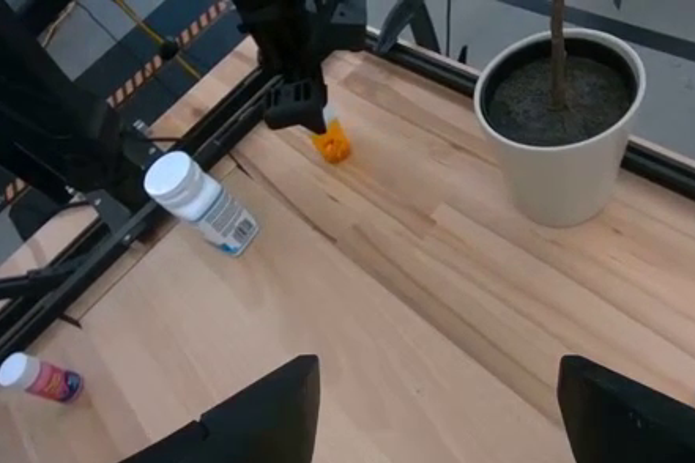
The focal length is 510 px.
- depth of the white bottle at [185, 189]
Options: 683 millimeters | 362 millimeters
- 362 millimeters
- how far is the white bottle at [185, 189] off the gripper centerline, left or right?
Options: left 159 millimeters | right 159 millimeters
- left 159 millimeters
